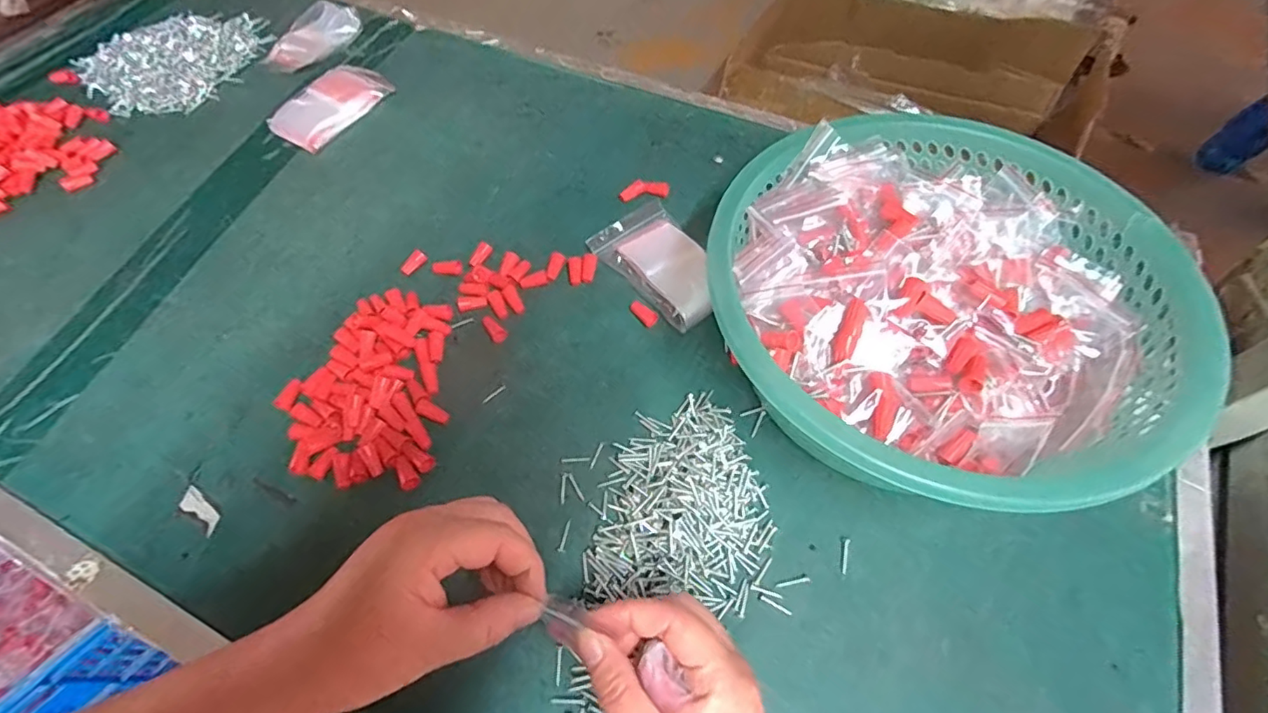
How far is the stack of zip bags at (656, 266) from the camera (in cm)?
44.5
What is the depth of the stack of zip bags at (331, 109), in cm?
55.6
